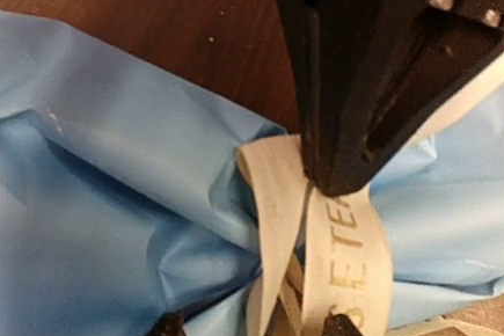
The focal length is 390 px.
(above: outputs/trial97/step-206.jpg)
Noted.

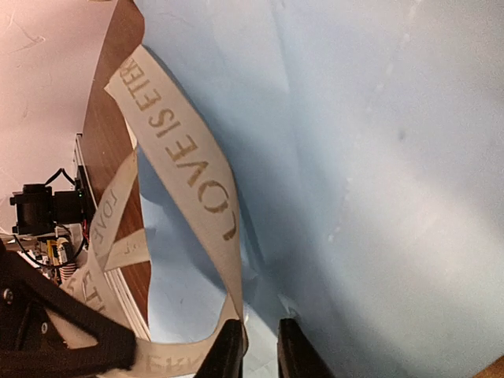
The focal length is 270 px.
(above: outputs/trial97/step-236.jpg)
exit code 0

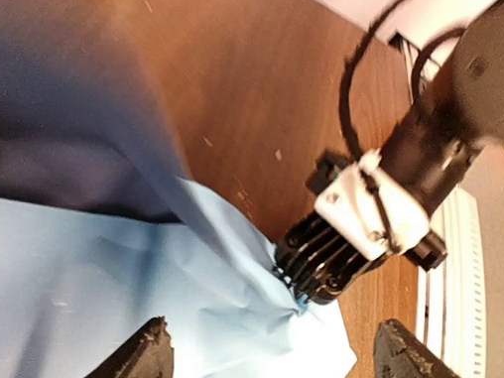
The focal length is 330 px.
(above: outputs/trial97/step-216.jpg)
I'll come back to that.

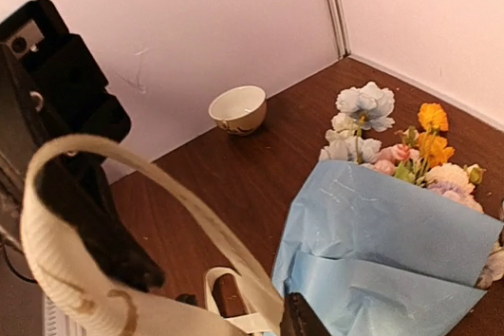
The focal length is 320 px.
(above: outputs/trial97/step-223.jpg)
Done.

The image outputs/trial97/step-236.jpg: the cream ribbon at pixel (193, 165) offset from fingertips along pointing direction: 45 mm
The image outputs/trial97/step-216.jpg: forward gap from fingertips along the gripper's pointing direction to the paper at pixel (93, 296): 73 mm
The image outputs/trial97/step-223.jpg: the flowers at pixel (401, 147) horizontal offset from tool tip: right 235 mm
